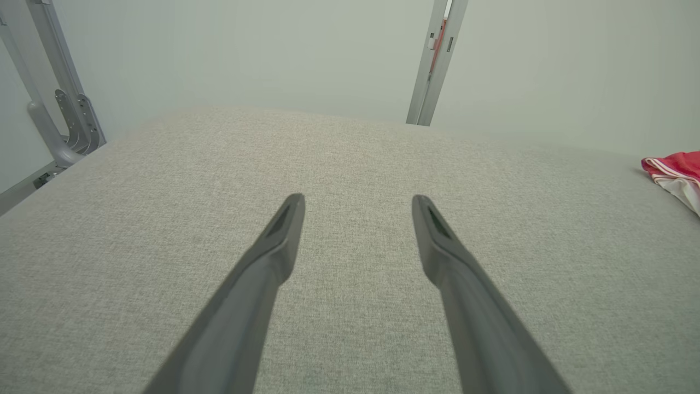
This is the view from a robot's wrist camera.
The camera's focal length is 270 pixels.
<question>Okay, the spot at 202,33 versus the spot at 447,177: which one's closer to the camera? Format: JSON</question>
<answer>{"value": "spot at 447,177"}</answer>
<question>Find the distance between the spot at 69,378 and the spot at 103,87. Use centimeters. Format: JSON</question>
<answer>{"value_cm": 94.7}</answer>
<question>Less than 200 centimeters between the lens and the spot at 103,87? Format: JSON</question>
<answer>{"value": true}</answer>
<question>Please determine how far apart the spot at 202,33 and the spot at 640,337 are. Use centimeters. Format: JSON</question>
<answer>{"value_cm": 94.6}</answer>
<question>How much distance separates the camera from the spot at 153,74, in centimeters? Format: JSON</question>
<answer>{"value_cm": 74.2}</answer>
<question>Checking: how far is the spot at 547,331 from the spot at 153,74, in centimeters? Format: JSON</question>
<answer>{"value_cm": 100.0}</answer>
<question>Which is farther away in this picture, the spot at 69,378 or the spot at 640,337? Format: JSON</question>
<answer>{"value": "spot at 640,337"}</answer>
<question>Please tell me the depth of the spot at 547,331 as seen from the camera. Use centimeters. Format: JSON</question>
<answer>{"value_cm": 19.3}</answer>
